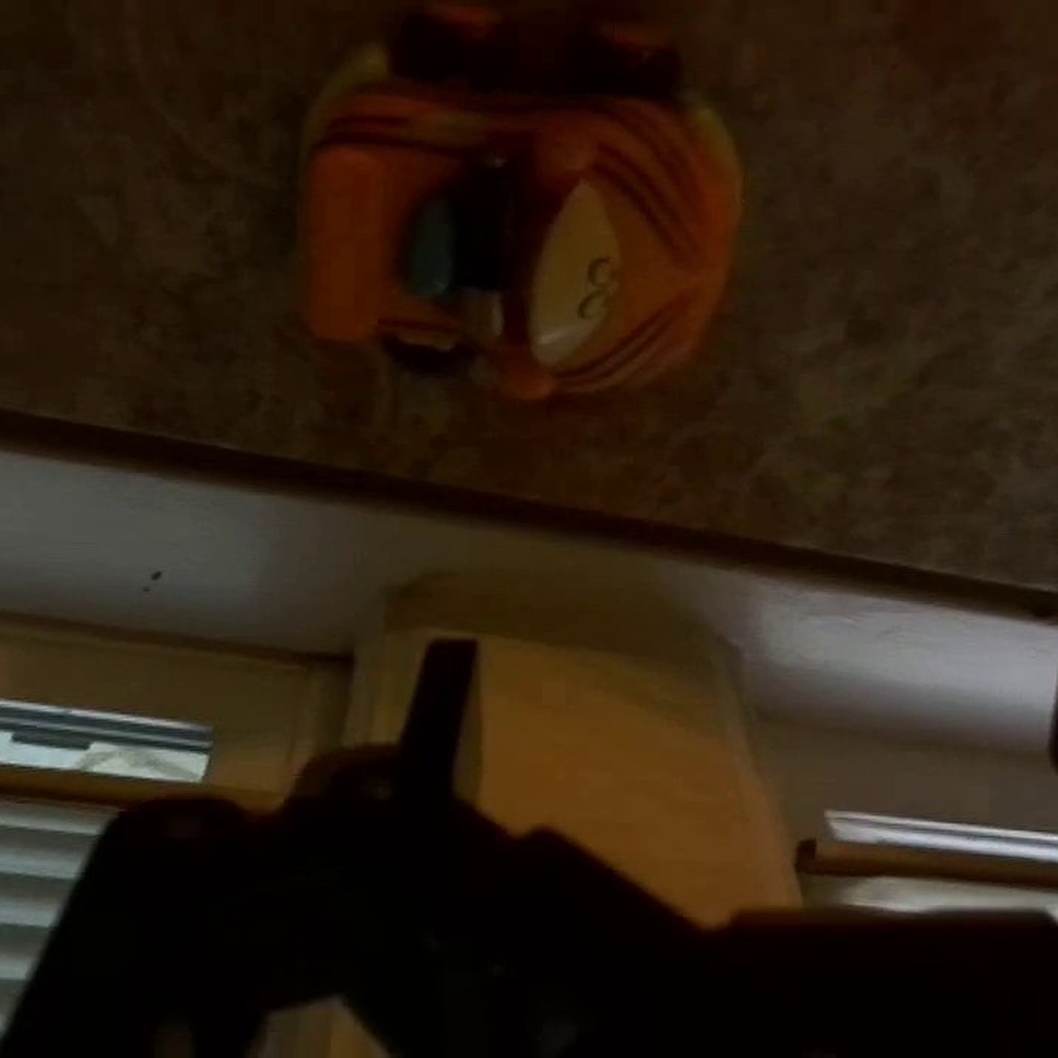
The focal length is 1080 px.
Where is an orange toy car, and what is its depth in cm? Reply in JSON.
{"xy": [661, 244], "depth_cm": 27.1}
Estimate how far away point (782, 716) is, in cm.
52.9
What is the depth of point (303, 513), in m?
0.430
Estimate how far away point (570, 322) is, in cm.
26.9
